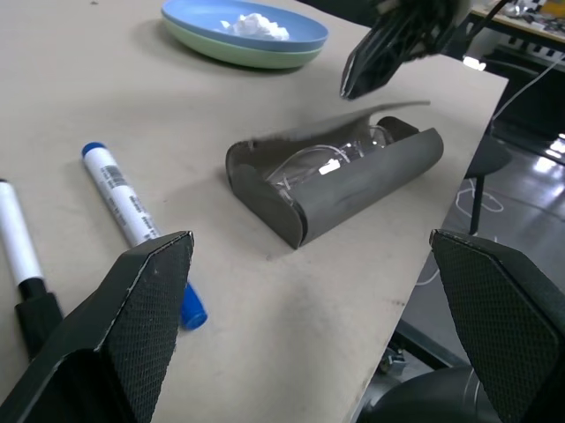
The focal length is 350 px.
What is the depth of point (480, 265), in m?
0.08
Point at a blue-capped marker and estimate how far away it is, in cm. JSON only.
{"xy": [134, 219], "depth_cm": 13.0}
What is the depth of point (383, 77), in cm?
22.4
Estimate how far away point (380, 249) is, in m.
0.16
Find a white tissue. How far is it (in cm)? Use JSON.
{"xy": [253, 25], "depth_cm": 30.0}
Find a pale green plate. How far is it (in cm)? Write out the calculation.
Location: (244, 56)
Opposite edges: (173, 36), (308, 62)
Span in pixels = √((308 - 173)² + (62 - 36)²) = 137 px
Actual span ≈ 12.1 cm
Depth = focal length · actual span / span in pixels = 350 · 12.1 / 137 = 30.9 cm
